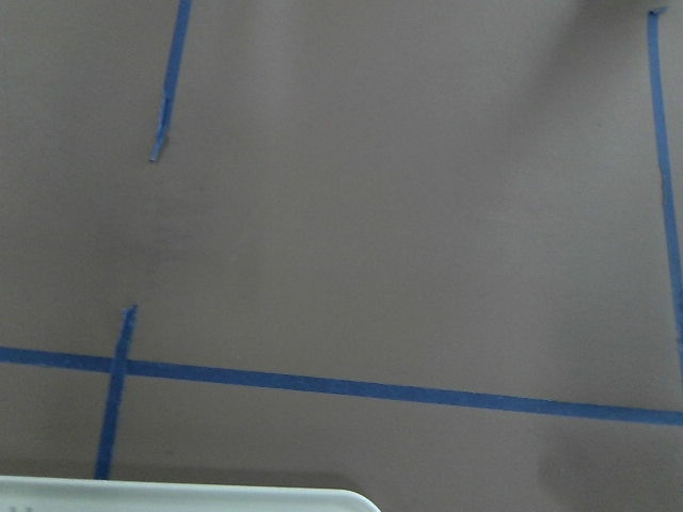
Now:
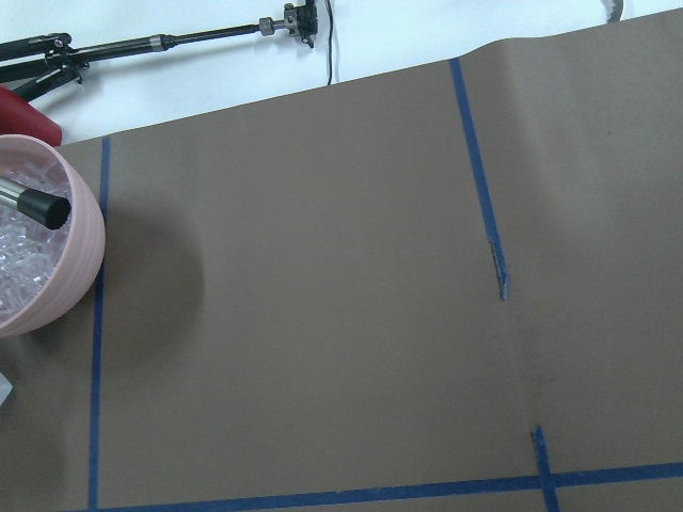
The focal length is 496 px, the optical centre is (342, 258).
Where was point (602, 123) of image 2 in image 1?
[330, 10]
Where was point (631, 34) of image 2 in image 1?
out of view
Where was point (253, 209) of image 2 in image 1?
out of view
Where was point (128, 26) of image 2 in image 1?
out of view
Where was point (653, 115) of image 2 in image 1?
[383, 20]
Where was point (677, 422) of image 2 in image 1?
[281, 331]
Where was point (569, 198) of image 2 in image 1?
[265, 76]
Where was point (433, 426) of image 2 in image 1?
[14, 281]
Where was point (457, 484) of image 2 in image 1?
[15, 351]
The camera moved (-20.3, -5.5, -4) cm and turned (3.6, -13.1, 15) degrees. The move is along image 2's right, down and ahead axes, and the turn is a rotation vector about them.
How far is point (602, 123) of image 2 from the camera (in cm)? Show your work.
In image 1: (330, 10)
Lens distortion: small
Corrected for the turn = (330, 10) rotated by (-3.6, 13.1, -15) degrees = (383, 43)
Disparity in x = 383 − 602 = -219 px
Pixels from centre = 383 − 342 = 41 px
Depth = (focal length × move right − pixels from centre × move ahead) ÷ disparity = (496 × (-20.3) − 41 × (-4)) ÷ (-219) = (-10068.8 − (-164)) ÷ (-219) = -9904.8 ÷ (-219) = 45.2 cm
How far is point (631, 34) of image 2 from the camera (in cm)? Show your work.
In image 1: out of view, so can't triangulate
Depth by eye ≈ 47.0 cm
